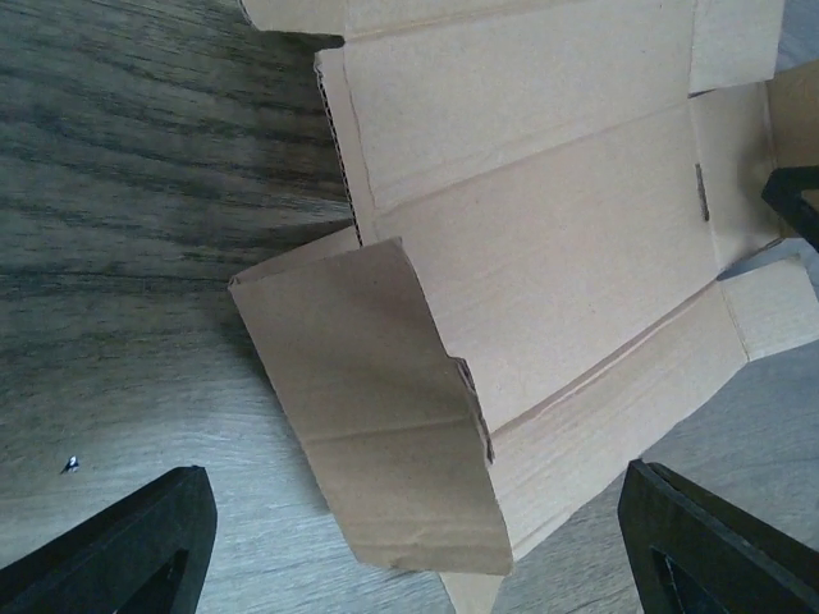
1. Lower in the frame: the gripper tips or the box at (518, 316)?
the gripper tips
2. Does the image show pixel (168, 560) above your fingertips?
no
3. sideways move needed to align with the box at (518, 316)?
right: 3.9 cm
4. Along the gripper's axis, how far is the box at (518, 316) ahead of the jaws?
10.2 cm
